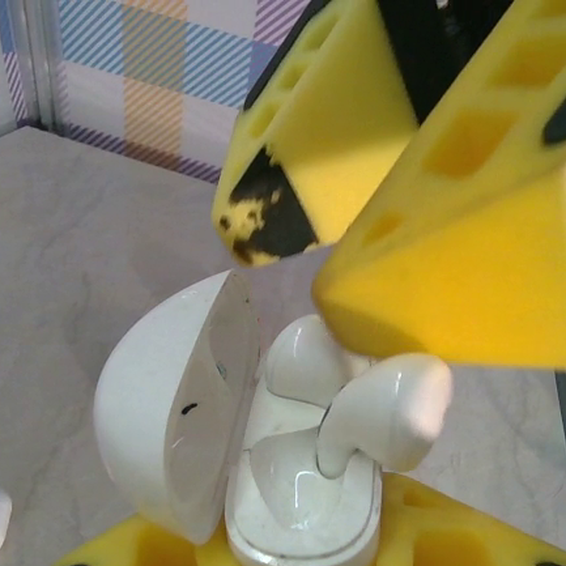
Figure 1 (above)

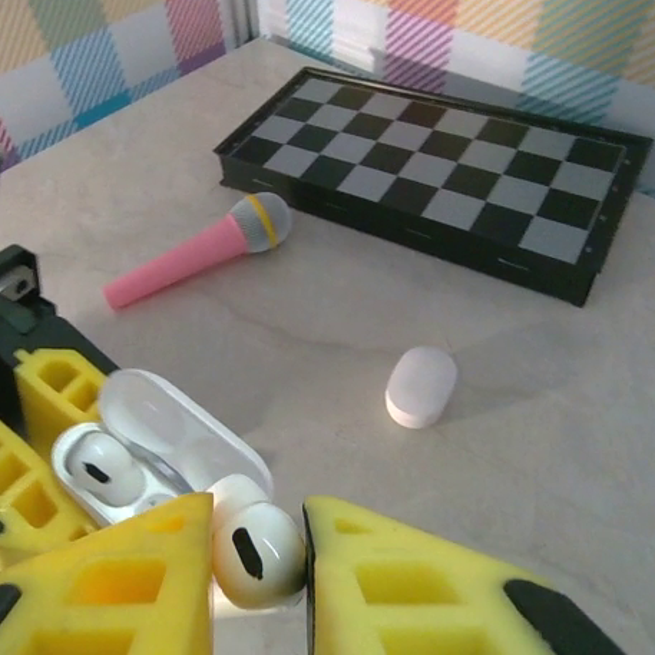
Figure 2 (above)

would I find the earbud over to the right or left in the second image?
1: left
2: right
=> 1
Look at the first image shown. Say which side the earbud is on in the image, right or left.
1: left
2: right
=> 2
